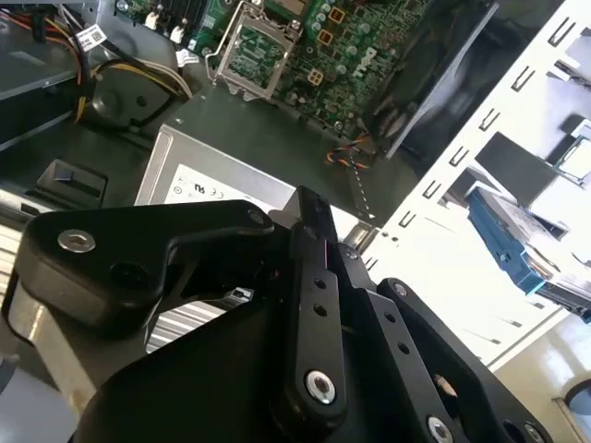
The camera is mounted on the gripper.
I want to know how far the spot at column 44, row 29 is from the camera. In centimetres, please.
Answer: 28.3 centimeters
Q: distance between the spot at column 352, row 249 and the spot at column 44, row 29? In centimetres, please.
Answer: 31.0 centimeters
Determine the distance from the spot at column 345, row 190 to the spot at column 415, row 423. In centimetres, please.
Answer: 20.3 centimeters
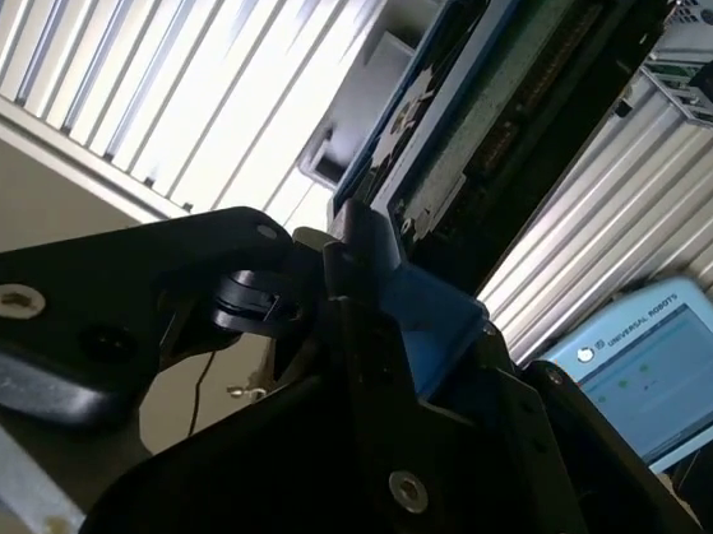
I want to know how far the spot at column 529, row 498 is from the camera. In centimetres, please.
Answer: 7.2 centimeters
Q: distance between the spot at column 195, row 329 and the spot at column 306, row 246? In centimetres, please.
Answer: 3.3 centimeters
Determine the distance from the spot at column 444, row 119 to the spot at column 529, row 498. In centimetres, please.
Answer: 10.4 centimeters
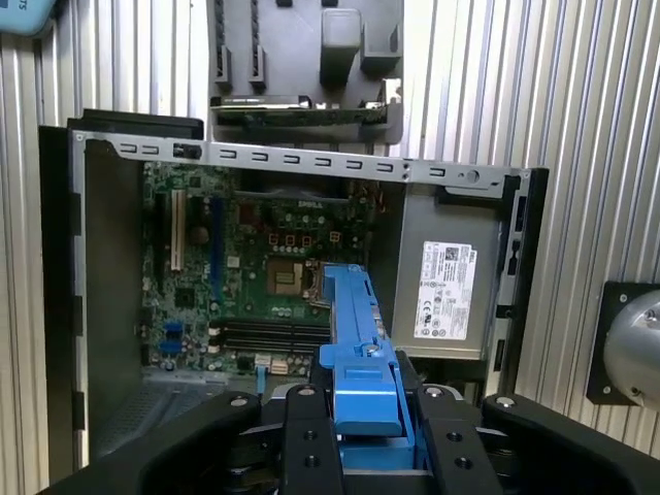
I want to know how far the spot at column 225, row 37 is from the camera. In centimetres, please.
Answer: 42.0 centimeters
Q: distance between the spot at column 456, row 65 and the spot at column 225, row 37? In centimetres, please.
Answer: 24.9 centimeters
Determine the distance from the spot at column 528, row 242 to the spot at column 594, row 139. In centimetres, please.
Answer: 25.6 centimeters
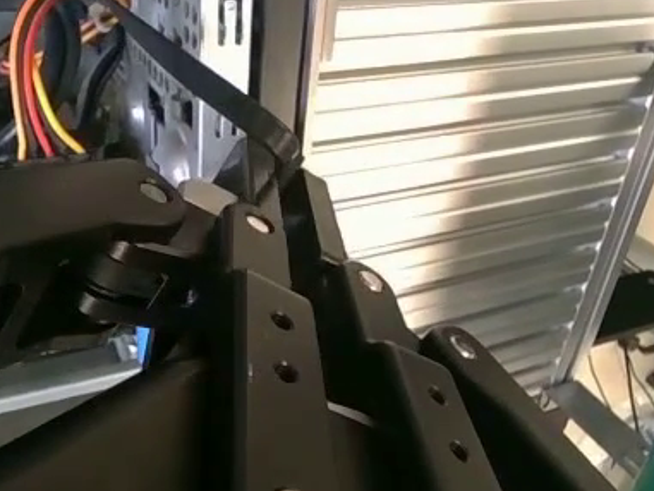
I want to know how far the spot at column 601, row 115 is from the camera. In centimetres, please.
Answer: 48.6 centimeters
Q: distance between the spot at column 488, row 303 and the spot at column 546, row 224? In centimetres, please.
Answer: 7.3 centimeters
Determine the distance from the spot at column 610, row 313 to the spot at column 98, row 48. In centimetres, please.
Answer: 67.4 centimeters
